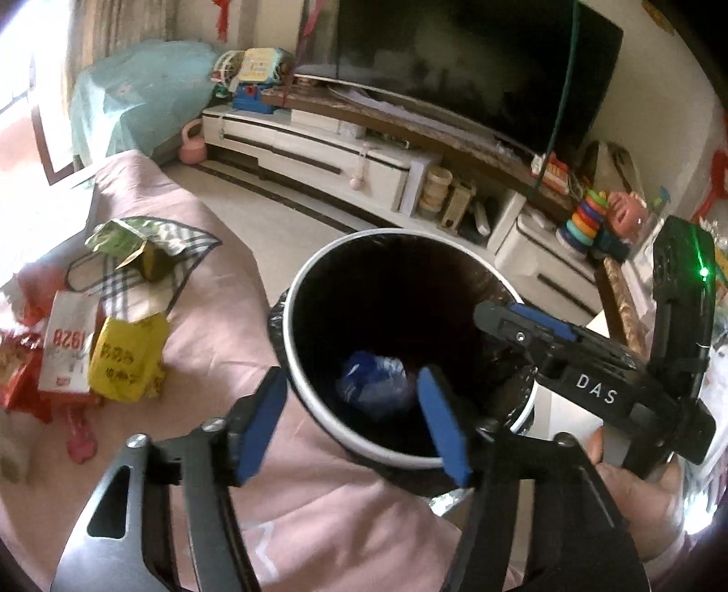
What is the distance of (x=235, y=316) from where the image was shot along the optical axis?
191 mm

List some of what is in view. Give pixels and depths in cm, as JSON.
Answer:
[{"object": "trash bin", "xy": [319, 410], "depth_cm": 14.3}]

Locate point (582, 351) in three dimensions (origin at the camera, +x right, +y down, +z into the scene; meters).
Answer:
(0.109, 0.024, 0.096)

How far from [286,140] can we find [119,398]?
1.14 meters

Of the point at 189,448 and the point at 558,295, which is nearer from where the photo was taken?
the point at 189,448

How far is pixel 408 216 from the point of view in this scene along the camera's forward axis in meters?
0.99

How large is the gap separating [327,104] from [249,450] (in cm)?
106.8

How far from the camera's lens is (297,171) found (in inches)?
42.29

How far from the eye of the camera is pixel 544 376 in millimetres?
98

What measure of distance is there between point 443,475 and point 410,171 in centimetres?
91.9

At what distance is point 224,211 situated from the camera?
40.99 inches

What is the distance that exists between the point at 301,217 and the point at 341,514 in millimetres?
1063

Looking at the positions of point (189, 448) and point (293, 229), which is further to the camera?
point (293, 229)

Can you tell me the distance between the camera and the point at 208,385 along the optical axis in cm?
16.0

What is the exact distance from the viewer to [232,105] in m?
1.08

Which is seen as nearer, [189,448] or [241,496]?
[189,448]

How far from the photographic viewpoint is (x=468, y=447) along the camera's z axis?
67 mm

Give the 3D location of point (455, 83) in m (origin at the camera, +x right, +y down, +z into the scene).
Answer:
(0.371, -0.761, 0.723)
